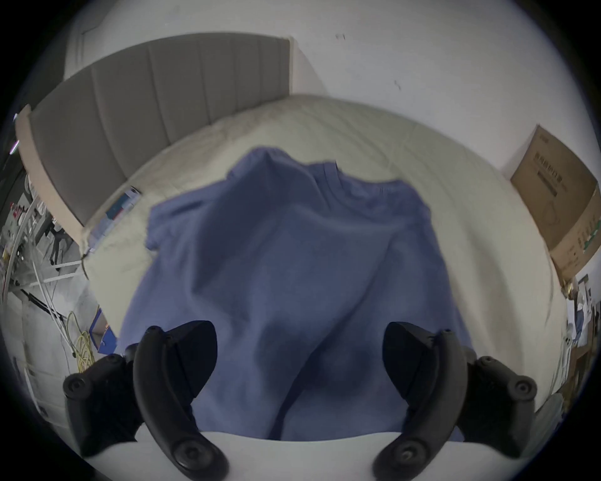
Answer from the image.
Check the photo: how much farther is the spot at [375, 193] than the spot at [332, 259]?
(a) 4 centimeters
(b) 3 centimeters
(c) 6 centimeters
c
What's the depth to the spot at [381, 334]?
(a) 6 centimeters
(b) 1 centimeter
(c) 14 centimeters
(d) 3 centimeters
c
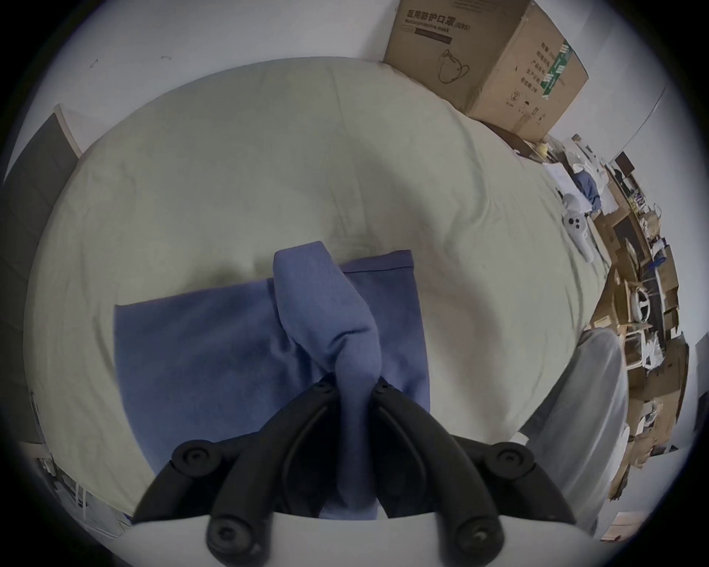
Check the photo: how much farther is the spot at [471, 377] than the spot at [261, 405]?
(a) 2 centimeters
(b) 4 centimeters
b
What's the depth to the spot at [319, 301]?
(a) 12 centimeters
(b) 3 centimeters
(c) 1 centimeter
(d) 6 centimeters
a
